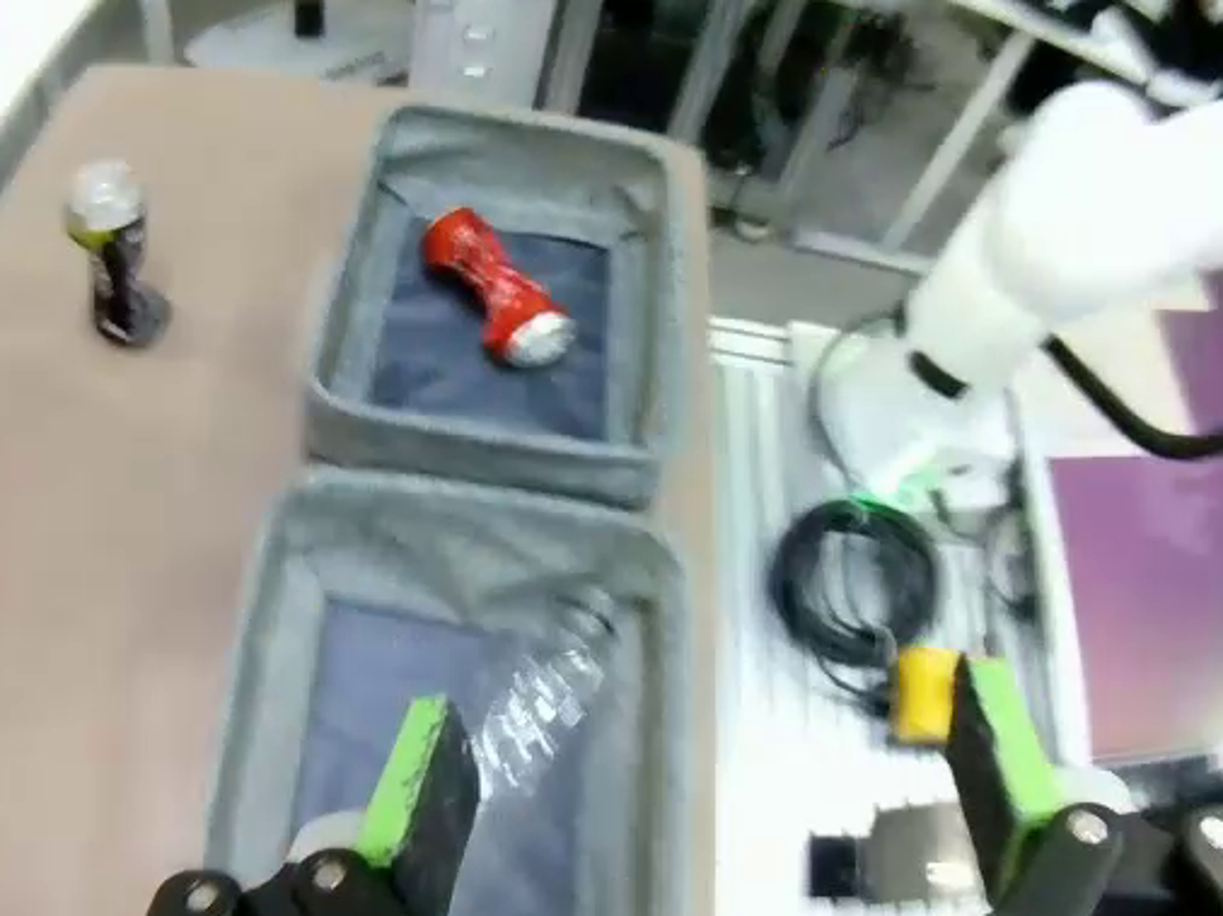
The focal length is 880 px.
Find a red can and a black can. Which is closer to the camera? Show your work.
Red can: pixel (532, 332), depth: about 56.5 cm
Black can: pixel (107, 213), depth: about 46.4 cm
Compare the depths: 46.4 < 56.5
Closer: black can
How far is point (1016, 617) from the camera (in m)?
0.74
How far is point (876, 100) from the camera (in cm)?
247.0
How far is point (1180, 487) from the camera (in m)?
0.73
